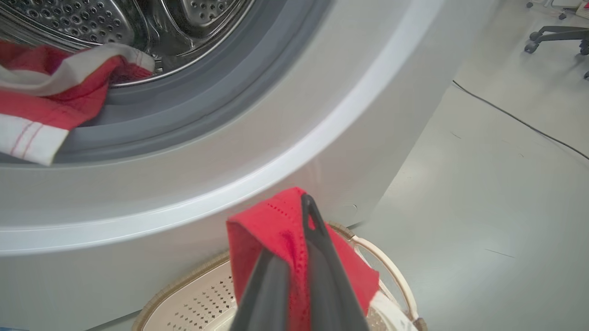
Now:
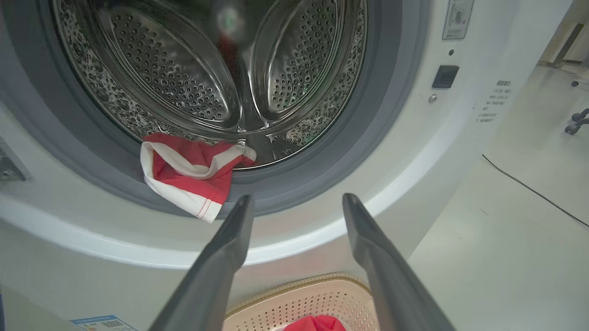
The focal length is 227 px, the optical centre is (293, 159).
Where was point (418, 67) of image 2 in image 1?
out of view
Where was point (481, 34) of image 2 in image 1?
out of view
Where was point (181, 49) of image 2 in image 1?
out of view
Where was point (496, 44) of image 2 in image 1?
out of view
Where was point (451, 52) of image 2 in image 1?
out of view
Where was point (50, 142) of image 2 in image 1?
out of view
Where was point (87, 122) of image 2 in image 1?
out of view
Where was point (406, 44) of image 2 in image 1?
out of view
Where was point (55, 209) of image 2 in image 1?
out of view
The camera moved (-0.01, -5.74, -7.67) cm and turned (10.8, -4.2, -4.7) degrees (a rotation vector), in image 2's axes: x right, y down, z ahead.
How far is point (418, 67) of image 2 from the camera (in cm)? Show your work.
In image 1: out of view, so can't triangulate
Estimated depth ≈ 18.6 cm
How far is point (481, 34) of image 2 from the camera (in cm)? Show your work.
In image 1: out of view, so can't triangulate
Estimated depth ≈ 17.5 cm
